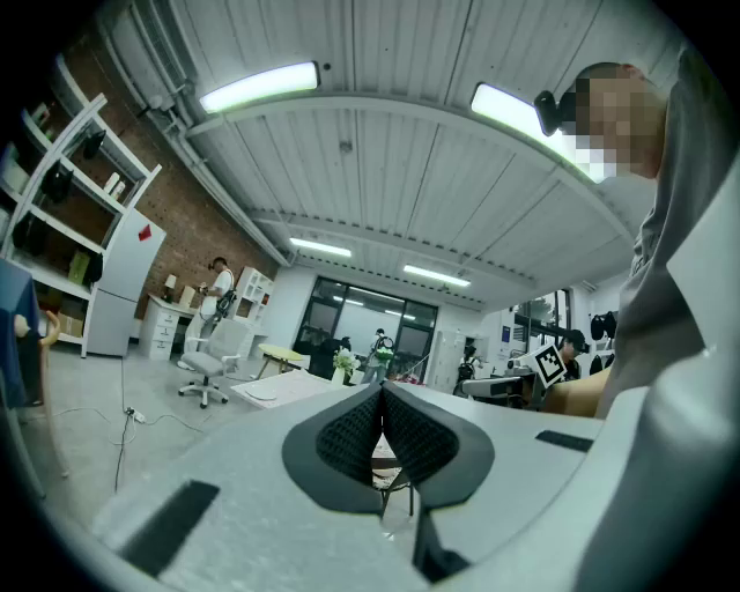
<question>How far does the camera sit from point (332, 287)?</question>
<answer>Approximately 482.3 cm.</answer>
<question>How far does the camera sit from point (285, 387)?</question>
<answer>Approximately 87.4 cm.</answer>
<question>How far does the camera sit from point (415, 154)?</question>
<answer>Approximately 141.7 cm.</answer>
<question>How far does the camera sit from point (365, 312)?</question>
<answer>Approximately 464.3 cm.</answer>
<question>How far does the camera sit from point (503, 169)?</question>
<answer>Approximately 123.0 cm.</answer>
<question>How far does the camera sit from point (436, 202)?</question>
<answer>Approximately 193.9 cm.</answer>
